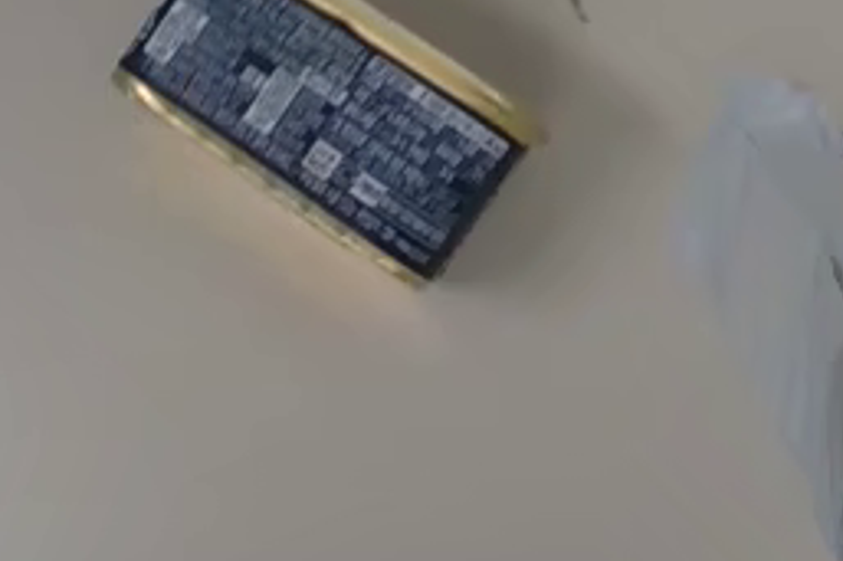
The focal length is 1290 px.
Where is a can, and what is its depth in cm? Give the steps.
Location: (326, 106)
Opposite edges: (269, 185), (384, 13)
Apparent size = √((384 − 269)² + (185 − 13)²) = 207 px
Physical size ≈ 4.8 cm
Distance = focal length × physical size ÷ apparent size = 1290 × 4.8 ÷ 207 = 29.9 cm
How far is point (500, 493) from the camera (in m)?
0.339
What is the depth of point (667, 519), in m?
0.335
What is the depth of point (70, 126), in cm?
36.0
